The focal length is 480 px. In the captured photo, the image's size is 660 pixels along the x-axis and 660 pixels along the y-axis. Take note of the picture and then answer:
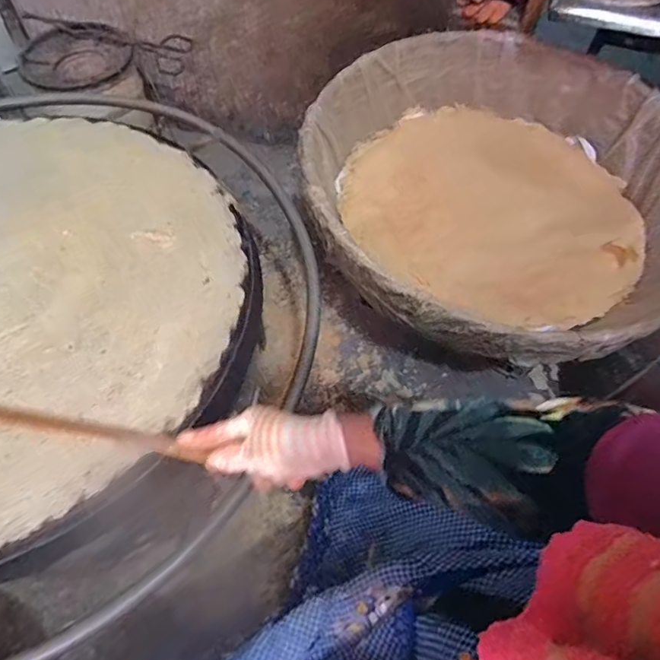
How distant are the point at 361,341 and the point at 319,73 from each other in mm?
722

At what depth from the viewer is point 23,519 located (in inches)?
19.13

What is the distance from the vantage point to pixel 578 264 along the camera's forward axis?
0.923 meters

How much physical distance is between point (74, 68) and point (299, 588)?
1.273 metres

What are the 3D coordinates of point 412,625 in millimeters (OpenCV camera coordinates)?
(82, 292, 507)

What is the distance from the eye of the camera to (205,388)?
55.5 centimetres

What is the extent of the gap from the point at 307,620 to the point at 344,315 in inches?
30.18

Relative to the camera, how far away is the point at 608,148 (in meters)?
1.053

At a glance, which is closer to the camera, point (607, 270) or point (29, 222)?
point (29, 222)

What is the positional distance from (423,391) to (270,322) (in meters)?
0.405

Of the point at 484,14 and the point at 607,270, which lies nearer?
the point at 607,270

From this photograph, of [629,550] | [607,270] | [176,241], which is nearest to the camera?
[629,550]

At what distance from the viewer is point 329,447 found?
1.503 ft

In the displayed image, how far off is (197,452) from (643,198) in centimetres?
103.8

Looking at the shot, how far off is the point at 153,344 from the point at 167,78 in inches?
44.20

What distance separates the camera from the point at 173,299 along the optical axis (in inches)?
23.87

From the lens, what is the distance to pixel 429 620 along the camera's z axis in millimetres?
486

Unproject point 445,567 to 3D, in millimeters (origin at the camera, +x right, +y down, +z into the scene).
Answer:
(122, 248, 531)

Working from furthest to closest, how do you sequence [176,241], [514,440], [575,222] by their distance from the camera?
[575,222], [176,241], [514,440]

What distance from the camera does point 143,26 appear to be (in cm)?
124.8

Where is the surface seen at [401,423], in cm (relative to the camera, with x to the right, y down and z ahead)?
(6.5, 8.3, 44.8)

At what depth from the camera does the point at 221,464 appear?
0.486 m
